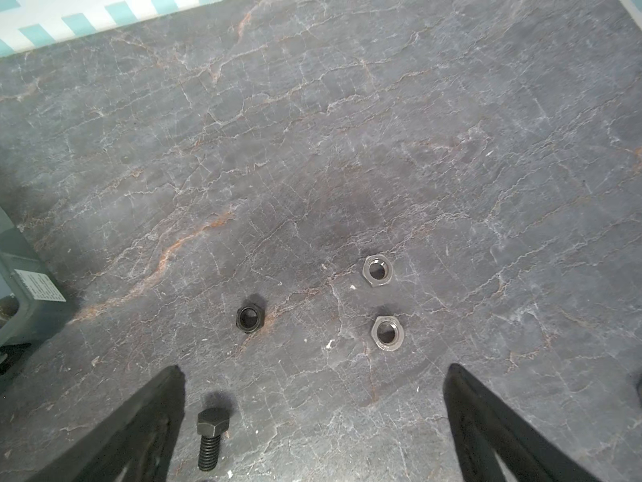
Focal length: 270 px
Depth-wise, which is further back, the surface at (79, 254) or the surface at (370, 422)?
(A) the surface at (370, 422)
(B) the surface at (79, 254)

B

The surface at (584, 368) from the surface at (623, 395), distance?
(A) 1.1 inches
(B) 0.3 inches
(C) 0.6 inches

A

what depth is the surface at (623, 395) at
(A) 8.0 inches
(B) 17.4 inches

A

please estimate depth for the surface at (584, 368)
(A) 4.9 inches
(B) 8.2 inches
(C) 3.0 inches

B

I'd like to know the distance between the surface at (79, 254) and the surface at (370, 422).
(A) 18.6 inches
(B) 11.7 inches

B

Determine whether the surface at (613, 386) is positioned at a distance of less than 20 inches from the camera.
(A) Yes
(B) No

A

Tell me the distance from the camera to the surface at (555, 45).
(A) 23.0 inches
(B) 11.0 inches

B

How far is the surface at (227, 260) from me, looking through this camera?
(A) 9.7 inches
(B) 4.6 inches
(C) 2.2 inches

A

